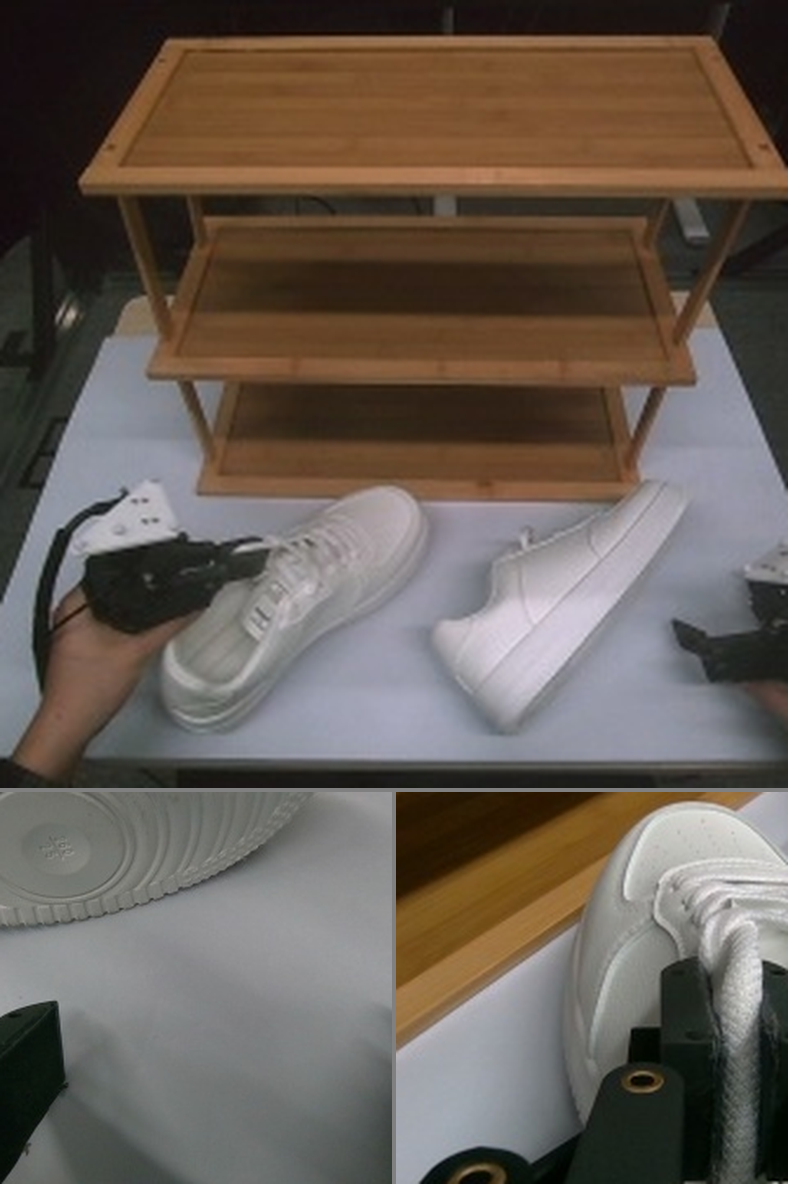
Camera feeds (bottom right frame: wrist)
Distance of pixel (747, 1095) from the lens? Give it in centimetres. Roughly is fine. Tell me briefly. Looks like 8 centimeters.
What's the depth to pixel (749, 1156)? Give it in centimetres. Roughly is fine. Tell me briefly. 8 centimeters or so.
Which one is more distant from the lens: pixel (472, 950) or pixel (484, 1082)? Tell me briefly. Pixel (472, 950).
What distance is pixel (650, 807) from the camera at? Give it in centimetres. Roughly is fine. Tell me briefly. Pixel (650, 807) sits about 33 centimeters away.
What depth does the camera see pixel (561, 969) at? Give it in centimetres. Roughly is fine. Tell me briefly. That's 25 centimeters.
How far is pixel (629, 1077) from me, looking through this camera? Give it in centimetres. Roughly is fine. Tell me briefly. I'd say 7 centimeters.
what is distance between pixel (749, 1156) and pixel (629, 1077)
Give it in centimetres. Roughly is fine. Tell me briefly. Close to 3 centimeters.
